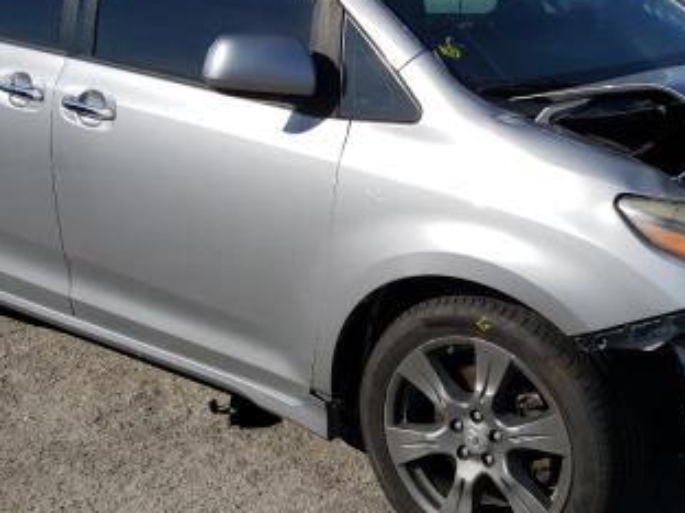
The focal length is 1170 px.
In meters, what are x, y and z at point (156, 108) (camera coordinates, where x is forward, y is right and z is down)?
(3.57, -0.57, -0.45)

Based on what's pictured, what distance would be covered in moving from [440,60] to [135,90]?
101 centimetres

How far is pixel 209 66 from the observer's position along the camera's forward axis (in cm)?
319

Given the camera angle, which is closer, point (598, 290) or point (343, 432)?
point (598, 290)

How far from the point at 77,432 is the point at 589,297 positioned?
1.95m

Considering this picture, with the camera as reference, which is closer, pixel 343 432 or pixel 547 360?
pixel 547 360

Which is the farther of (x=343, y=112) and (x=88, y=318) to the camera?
(x=88, y=318)

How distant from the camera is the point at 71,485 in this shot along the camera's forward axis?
3623 millimetres

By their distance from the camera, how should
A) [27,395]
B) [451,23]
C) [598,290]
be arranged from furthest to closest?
[27,395], [451,23], [598,290]

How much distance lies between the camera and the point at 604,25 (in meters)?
4.00

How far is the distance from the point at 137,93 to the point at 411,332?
3.89 feet

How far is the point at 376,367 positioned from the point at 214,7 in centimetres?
122

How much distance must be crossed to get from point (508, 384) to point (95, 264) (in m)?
1.53

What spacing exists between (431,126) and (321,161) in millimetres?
333

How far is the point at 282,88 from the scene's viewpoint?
318 cm

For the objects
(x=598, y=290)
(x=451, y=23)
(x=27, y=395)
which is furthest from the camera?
(x=27, y=395)

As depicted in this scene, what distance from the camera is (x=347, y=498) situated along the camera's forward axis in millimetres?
3582

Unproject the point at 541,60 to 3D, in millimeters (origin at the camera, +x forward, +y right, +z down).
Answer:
(3591, 612, -606)

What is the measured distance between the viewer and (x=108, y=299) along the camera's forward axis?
3.91 meters

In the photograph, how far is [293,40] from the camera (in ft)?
10.6

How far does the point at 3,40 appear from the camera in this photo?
4.09 metres

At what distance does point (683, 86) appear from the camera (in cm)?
323

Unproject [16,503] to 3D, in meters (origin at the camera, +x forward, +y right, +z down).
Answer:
(3.51, -0.98, 0.74)
